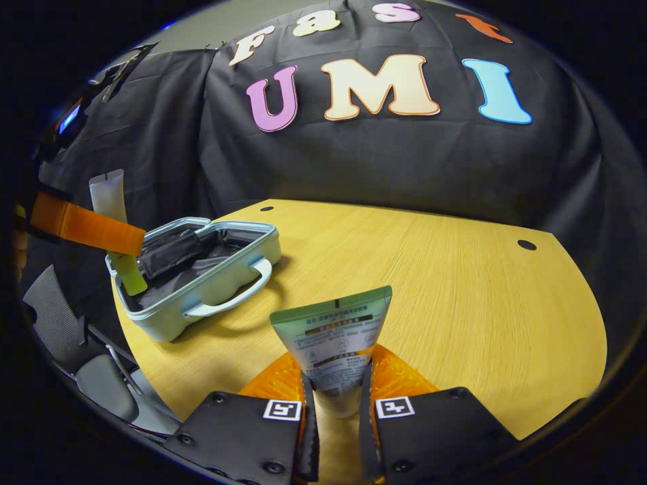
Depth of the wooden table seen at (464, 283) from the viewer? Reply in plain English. Maybe 30.6 centimetres.
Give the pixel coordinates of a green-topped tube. (333, 339)
